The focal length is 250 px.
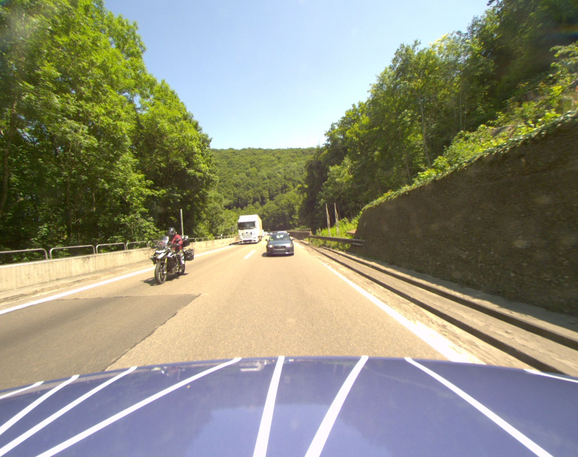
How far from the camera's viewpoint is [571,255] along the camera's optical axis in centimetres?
356

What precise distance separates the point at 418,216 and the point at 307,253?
9.79m

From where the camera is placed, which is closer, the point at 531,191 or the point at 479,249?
the point at 531,191

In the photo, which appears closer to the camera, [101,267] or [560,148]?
[560,148]

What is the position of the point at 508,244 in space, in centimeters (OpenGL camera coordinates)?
(391, -29, -453)

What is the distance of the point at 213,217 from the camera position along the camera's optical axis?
4771cm

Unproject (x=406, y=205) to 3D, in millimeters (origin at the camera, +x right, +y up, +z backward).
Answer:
(4080, 801, -8798)

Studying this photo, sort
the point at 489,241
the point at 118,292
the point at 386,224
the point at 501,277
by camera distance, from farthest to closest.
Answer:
the point at 386,224 > the point at 118,292 > the point at 489,241 > the point at 501,277

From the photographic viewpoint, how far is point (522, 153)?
4861mm

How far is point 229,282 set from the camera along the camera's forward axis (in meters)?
8.15

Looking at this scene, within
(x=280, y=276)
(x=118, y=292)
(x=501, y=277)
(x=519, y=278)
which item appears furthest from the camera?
(x=280, y=276)

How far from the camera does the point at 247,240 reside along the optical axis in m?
32.6

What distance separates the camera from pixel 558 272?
144 inches

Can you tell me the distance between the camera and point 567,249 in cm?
363

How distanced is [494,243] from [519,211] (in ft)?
2.27

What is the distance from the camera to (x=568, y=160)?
3987mm

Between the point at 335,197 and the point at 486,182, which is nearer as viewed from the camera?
the point at 486,182

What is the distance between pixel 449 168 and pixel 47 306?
458 inches

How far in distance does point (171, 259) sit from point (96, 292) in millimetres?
2389

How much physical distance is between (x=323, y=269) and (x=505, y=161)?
6.71 m

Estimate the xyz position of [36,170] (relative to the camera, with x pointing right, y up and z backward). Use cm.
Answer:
(-1486, 340, -1405)

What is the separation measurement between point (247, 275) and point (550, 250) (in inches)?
317

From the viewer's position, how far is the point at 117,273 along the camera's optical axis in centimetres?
1022
